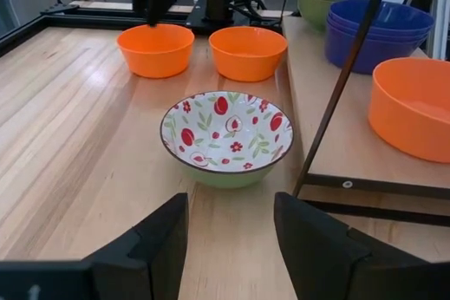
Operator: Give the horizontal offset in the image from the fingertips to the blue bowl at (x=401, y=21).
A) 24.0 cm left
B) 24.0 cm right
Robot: B) 24.0 cm right
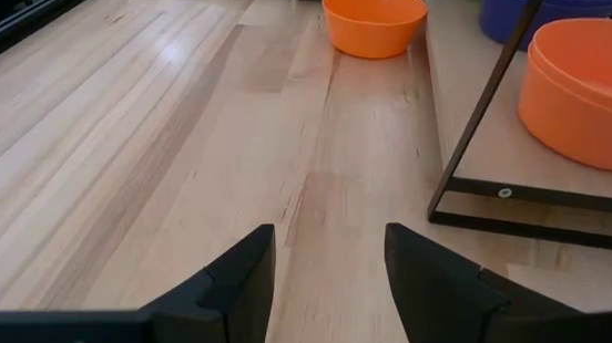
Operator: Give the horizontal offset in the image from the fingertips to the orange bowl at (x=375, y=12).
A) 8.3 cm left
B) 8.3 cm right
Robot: B) 8.3 cm right
